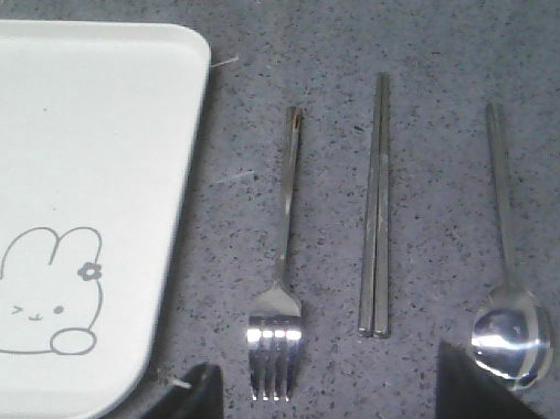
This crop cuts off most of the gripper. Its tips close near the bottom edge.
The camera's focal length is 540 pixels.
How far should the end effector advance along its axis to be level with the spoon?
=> about 12.9 centimetres
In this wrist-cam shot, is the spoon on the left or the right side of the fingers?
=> right
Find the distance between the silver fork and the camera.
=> about 25.7 centimetres
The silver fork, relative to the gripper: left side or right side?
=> left
